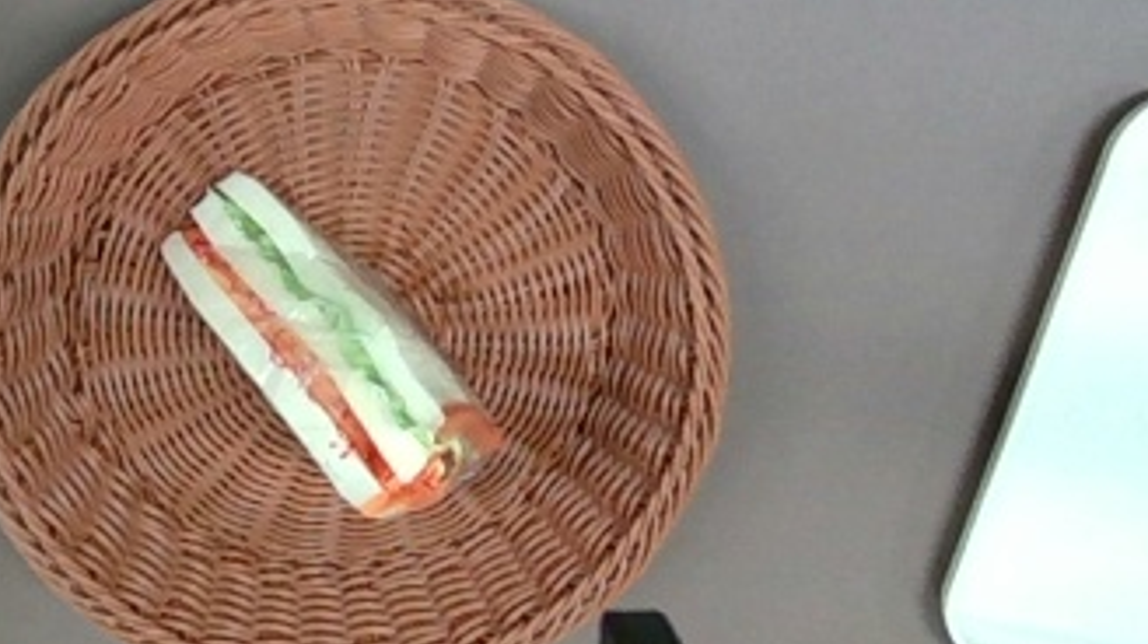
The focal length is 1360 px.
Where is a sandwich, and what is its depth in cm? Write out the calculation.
Location: (323, 348)
Edges: (262, 391), (383, 296)
Apparent size = √((383 - 262)² + (391 - 296)²) = 154 px
Physical size ≈ 5.4 cm
Depth = focal length × physical size / apparent size = 1360 × 5.4 / 154 = 47.7 cm
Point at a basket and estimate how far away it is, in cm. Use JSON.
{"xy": [124, 484], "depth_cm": 55.9}
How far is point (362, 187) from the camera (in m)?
0.535
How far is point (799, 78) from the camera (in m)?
0.540
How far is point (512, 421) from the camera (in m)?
0.559
